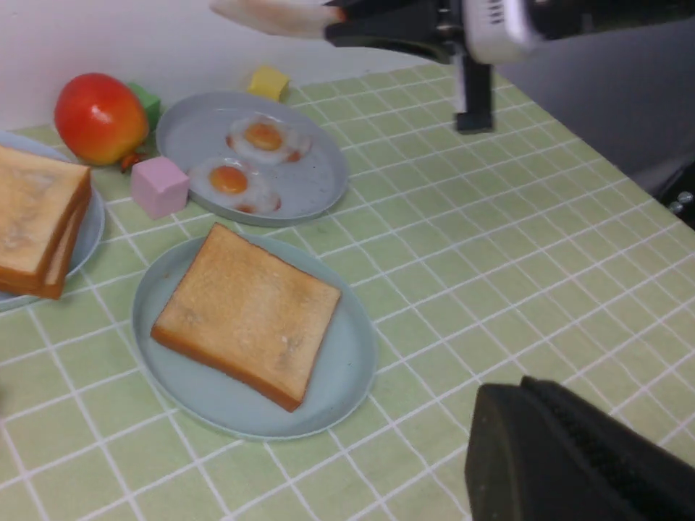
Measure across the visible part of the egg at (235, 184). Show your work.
True span ≈ 9.4 cm
Endpoints: (188, 170), (279, 198)
Apparent span = √((279 - 188)² + (198 - 170)²) = 95 px
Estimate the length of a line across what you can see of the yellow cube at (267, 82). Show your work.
True span ≈ 4.0 cm
Endpoints: (251, 77), (286, 88)
Apparent span = √((286 - 251)² + (88 - 77)²) = 37 px
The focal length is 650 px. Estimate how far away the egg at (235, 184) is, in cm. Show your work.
Depth = focal length × true span / apparent span = 650 × 9.4 / 95 = 64.3 cm
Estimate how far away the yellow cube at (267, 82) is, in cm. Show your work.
Depth = focal length × true span / apparent span = 650 × 4.0 / 37 = 70.3 cm
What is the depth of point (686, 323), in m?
0.692
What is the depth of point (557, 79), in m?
1.104
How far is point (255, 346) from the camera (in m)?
0.464
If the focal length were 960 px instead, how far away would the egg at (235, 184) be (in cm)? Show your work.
Depth = focal length × true span / apparent span = 960 × 9.4 / 95 = 95.0 cm
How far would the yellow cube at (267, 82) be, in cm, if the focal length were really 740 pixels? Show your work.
Depth = focal length × true span / apparent span = 740 × 4.0 / 37 = 80.0 cm
